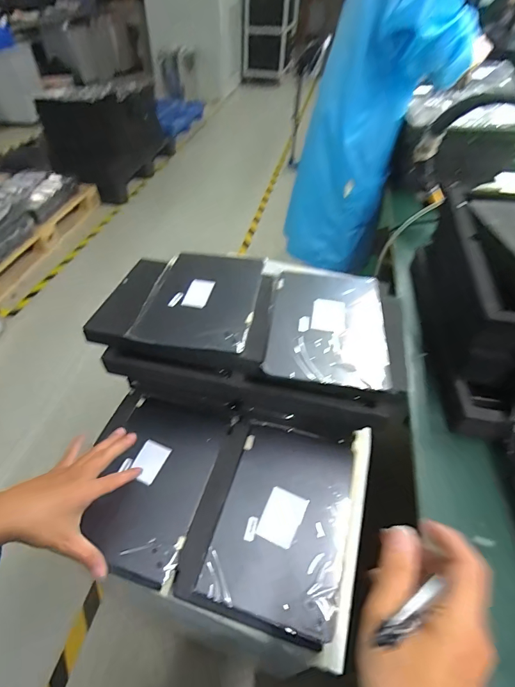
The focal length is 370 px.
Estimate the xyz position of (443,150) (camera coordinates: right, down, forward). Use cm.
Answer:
(43.7, -45.4, 91.9)

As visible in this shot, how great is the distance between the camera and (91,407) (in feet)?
4.434

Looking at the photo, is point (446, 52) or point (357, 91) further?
point (357, 91)

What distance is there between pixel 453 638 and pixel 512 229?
1.783 feet

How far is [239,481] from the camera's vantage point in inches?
20.85

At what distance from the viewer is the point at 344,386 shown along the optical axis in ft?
1.592

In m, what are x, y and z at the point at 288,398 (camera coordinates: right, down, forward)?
(0.043, 0.080, 0.526)

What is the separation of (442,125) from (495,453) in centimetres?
59.7

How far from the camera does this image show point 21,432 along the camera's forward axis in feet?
4.198

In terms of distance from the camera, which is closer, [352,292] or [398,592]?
[398,592]

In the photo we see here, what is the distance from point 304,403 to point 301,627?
264mm

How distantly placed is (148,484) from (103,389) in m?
0.957

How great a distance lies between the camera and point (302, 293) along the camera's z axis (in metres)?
0.612

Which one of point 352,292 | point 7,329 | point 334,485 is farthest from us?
point 7,329

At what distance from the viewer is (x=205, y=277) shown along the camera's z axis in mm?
633

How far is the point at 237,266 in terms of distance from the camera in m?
0.660

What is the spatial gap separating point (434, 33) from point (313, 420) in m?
0.809

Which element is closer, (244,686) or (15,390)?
(244,686)

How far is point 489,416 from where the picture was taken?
473 mm

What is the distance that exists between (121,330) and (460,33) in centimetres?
89.3

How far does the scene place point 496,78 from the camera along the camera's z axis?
123.9cm

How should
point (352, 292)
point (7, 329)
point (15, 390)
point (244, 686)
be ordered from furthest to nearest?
point (7, 329) → point (15, 390) → point (244, 686) → point (352, 292)

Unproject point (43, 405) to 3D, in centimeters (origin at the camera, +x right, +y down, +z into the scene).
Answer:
(-81.2, 23.8, 133.3)
